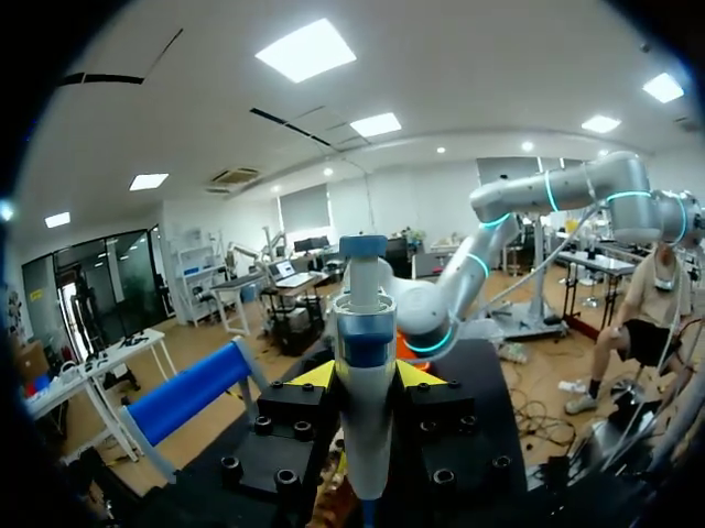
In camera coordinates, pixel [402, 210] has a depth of 519.9 centimetres.
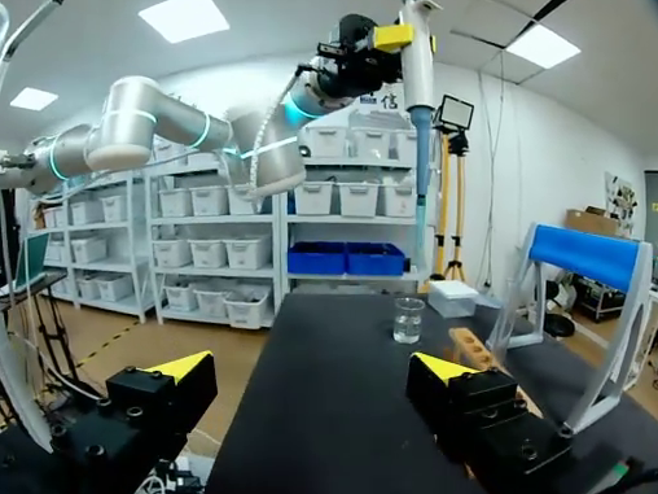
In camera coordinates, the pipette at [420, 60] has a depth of 19.4 centimetres.
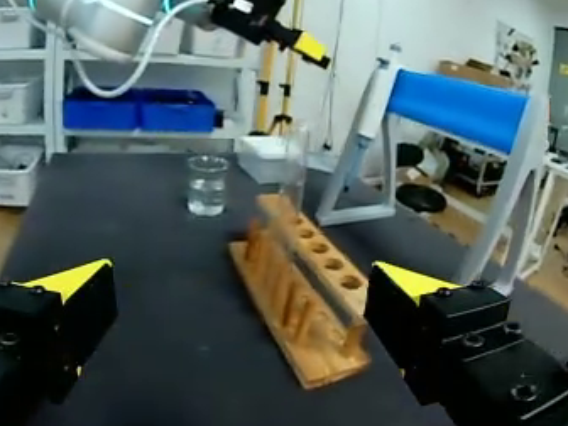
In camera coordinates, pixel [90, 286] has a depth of 9.5 centimetres.
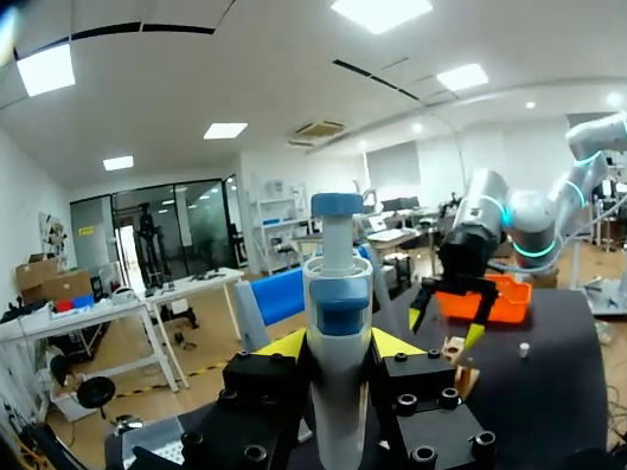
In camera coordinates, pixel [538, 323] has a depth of 42.8 centimetres.
